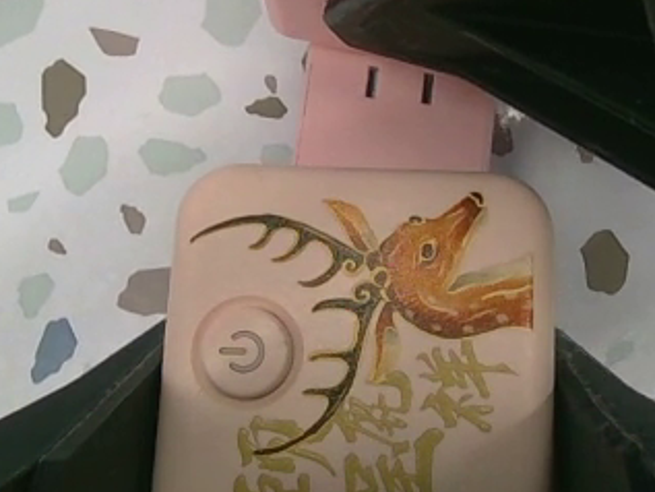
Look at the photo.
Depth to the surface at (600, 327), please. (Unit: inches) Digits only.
7.7

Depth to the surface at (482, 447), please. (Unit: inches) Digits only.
4.3

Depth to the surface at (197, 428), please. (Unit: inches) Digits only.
4.4

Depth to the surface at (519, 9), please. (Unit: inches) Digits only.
4.7

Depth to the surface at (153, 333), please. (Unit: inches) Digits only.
5.4

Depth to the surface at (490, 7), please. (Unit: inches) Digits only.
4.8

